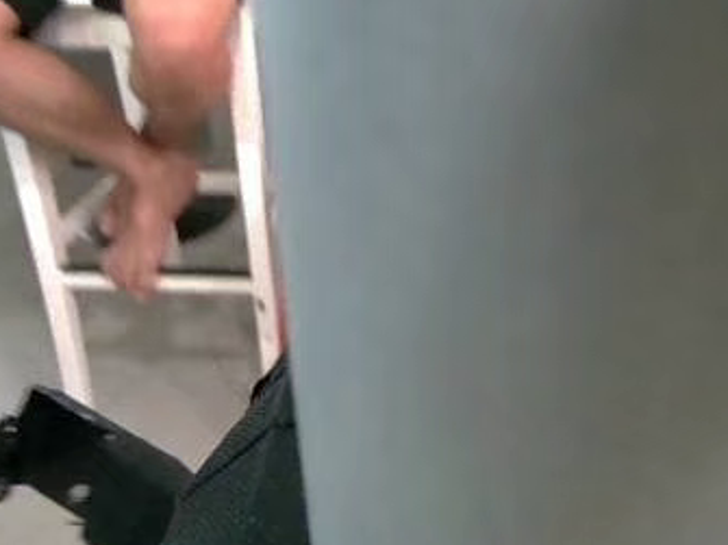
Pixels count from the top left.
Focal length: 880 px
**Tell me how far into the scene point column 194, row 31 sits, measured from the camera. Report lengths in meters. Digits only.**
0.93

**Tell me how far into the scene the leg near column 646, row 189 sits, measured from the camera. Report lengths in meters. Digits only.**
0.04

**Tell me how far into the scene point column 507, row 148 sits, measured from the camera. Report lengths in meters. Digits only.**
0.04

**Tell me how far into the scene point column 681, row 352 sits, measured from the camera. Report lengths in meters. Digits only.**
0.04

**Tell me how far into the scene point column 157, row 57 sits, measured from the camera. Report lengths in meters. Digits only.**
0.94

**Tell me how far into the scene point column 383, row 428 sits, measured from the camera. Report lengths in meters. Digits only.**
0.05

